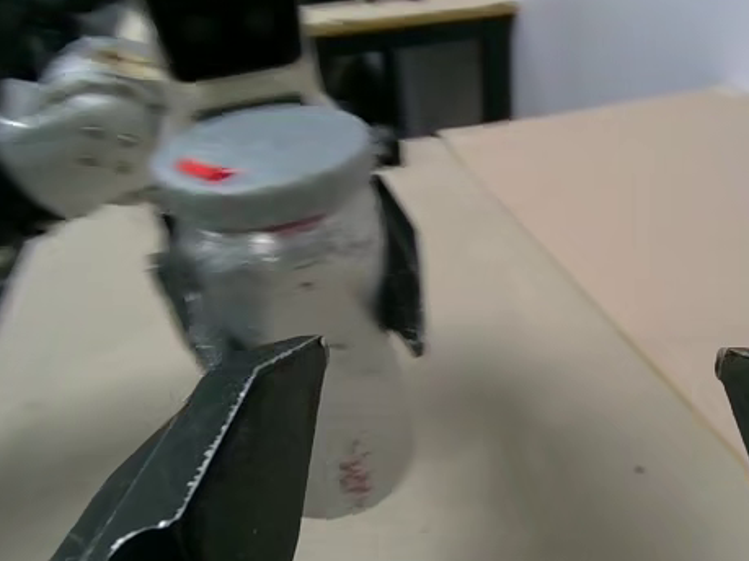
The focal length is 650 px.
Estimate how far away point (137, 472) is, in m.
0.062
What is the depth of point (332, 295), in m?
0.149
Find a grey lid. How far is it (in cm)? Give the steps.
Location: (266, 167)
Edges: (159, 190), (370, 143)
Size in pixels = √((370 − 159)² + (190 − 143)²) = 216 px
Actual size ≈ 4.6 cm
Distance from the camera = focal length × actual size / size in pixels = 650 × 4.6 / 216 = 13.8 cm
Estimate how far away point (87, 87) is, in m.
0.230
